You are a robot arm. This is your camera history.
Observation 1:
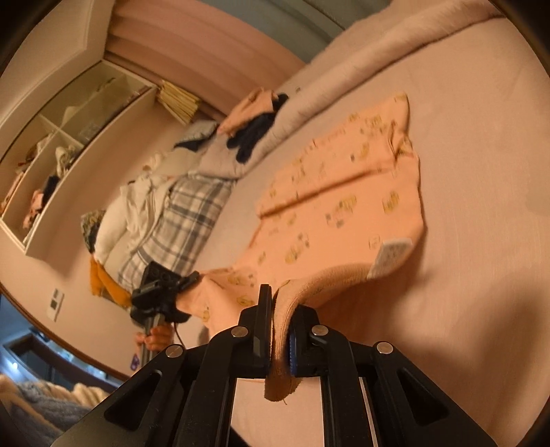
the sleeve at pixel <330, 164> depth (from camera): 30.4 cm.
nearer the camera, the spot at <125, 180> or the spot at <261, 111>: The spot at <261, 111>.
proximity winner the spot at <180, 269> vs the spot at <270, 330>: The spot at <270, 330>.
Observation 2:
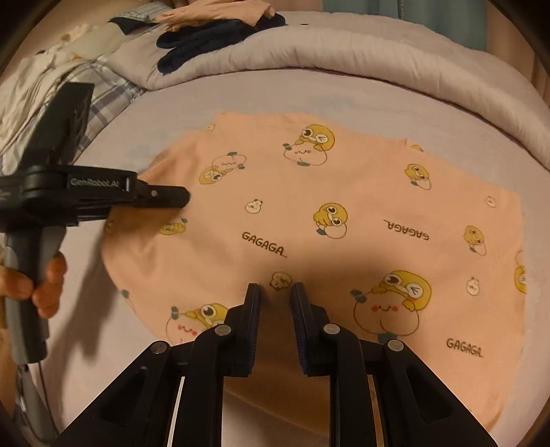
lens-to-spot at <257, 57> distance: 27.8 cm.
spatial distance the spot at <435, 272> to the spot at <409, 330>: 4.5 cm.
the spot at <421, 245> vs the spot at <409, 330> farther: The spot at <421, 245>.
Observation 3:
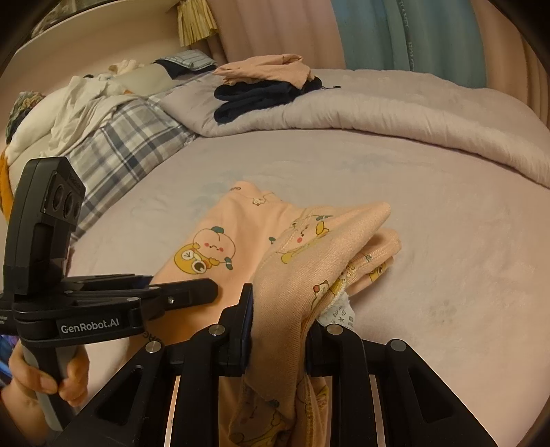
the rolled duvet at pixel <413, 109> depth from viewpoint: 30.0 cm.
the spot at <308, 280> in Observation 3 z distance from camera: 8.9 cm.
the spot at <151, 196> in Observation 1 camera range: 91.4 cm.
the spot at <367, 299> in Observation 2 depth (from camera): 11.8 cm.
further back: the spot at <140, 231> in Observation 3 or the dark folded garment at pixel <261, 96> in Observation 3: The dark folded garment at pixel <261, 96> in Observation 3.
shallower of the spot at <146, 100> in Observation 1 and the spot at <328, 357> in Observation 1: The spot at <328, 357> in Observation 1.
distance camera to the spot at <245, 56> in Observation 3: 96.2 cm.
